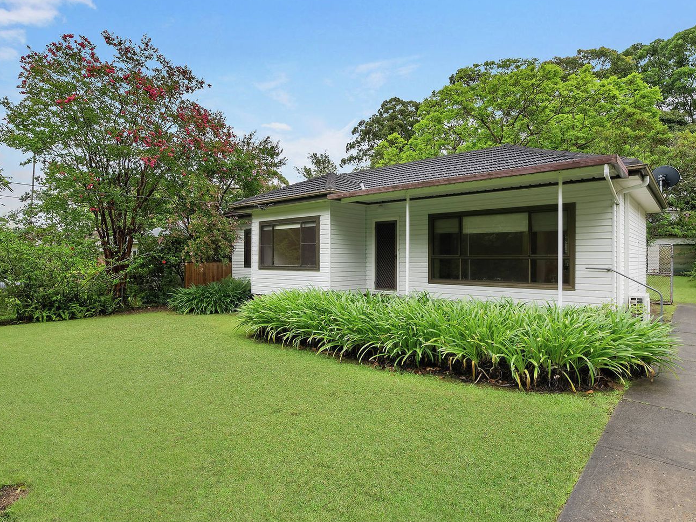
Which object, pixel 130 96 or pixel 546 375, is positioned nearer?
pixel 546 375

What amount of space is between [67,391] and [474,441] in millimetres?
4340

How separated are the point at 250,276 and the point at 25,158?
6.94 meters

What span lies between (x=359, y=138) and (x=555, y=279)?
88.4 feet

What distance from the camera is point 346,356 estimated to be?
18.6 ft

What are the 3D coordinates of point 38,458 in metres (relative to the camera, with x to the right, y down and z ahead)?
(-2.25, 1.44, 2.74)

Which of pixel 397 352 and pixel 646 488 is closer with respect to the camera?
pixel 646 488

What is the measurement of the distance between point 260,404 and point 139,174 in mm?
9908

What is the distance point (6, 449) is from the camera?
114 inches

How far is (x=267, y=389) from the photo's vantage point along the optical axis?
4.20 meters

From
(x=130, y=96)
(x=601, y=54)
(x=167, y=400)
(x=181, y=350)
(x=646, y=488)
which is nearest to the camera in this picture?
(x=646, y=488)

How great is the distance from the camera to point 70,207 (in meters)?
10.7

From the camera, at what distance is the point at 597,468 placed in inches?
96.6

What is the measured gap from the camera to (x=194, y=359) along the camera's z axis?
546 cm

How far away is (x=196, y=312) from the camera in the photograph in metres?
10.0

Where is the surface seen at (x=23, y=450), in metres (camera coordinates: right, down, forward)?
(-2.48, 1.44, 2.89)

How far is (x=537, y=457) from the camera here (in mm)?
2611

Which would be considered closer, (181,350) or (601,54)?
(181,350)

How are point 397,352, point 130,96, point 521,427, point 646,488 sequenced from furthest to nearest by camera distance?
point 130,96
point 397,352
point 521,427
point 646,488

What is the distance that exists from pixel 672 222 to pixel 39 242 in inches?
1036

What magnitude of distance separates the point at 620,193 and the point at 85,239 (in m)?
13.4

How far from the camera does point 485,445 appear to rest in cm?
279

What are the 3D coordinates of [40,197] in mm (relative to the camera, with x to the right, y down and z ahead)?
(-9251, -1917, 11251)
